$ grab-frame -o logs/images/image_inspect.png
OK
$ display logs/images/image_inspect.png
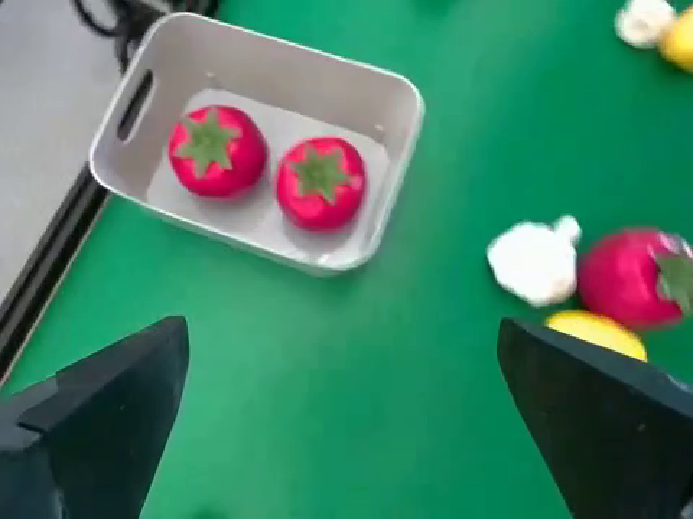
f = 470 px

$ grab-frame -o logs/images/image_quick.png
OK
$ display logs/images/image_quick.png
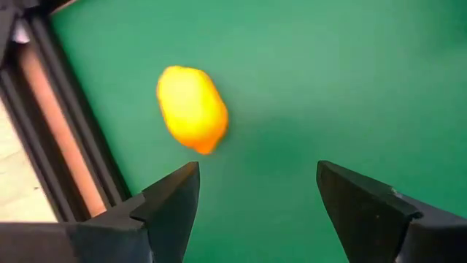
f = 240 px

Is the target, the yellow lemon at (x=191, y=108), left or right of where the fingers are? Should be left.
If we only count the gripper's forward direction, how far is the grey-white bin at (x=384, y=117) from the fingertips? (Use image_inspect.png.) Around 28 centimeters to go.
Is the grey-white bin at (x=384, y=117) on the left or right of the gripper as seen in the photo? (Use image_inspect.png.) My answer: right.
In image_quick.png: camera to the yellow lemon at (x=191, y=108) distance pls The yellow lemon at (x=191, y=108) sits about 19 centimeters away.
